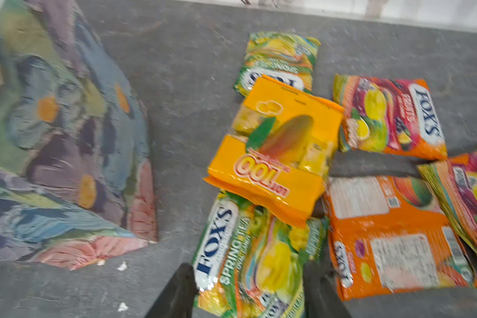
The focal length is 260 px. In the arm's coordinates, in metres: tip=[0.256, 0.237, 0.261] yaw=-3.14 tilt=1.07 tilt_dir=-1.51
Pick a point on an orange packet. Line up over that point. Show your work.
Orange packet: pixel (397, 234)
Where the gripper would land: (267, 305)
Gap right in the picture: about 0.152 m
Gap up in the picture: about 0.064 m
Picture right, in the arm's axes = (cos(yaw), sin(yaw)) = (cos(-3.14), sin(-3.14)) = (-1.000, -0.002)
Picture up, in the arm's axes = (-sin(yaw), cos(yaw)) = (0.002, -1.000)
Move = gap right * picture right + gap up * picture up = 0.152 * (-1.000, -0.002) + 0.064 * (0.002, -1.000) = (-0.152, -0.064) m
Goal = tip + move = (0.256, 0.237) + (-0.152, -0.064) = (0.104, 0.173) m
Length of the move = sqrt((-0.152)^2 + (-0.064)^2) = 0.165 m
Lined up before the move (within 0.02 m)? 0.165 >= 0.02, so no
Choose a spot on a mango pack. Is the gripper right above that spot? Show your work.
Mango pack: pixel (280, 153)
Where the gripper would land: (267, 305)
Gap right in the picture: about 0.026 m
Gap up in the picture: about 0.151 m
Picture right, in the arm's axes = (cos(yaw), sin(yaw)) = (cos(-3.14), sin(-3.14)) = (-1.000, -0.002)
Picture up, in the arm's axes = (-sin(yaw), cos(yaw)) = (0.002, -1.000)
Move = gap right * picture right + gap up * picture up = 0.026 * (-1.000, -0.002) + 0.151 * (0.002, -1.000) = (-0.026, -0.151) m
Goal = tip + move = (0.256, 0.237) + (-0.026, -0.151) = (0.230, 0.086) m
Length of the move = sqrt((-0.026)^2 + (-0.151)^2) = 0.153 m
Lined up (within 0.02 m)? 0.153 >= 0.02, so no
